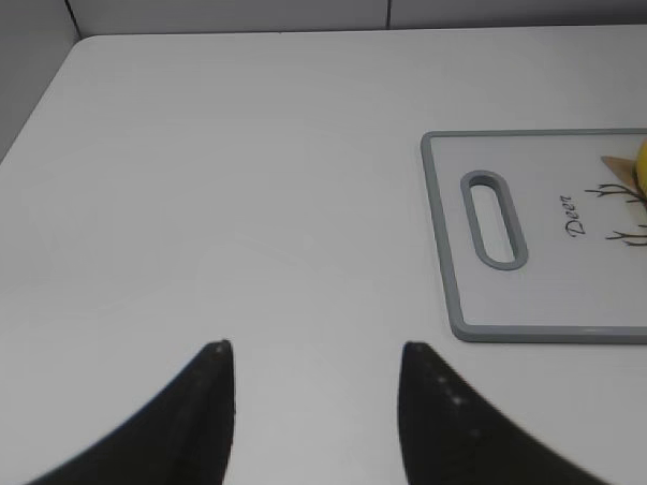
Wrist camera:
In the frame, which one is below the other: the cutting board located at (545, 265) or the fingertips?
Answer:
The fingertips appear below the cutting board located at (545, 265) in the frame.
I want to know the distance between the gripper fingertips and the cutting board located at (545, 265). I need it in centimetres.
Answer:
The gap from the gripper tips to the cutting board located at (545, 265) is around 34.8 centimeters.
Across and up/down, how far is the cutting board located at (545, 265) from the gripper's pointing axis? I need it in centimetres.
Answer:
The alignment correction needed for the cutting board located at (545, 265) in gripper coordinates is 18.3 centimeters right and 9.1 centimeters down.
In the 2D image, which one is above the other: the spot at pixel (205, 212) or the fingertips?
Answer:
The spot at pixel (205, 212) appears above the fingertips in the 2D image.
